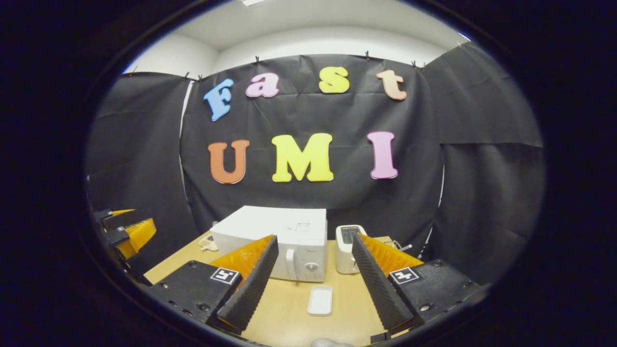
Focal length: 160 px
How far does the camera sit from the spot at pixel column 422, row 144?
73.2 centimeters

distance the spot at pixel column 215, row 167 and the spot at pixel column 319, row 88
89.4 centimeters

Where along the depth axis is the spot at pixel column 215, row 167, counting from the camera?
88.9 centimeters

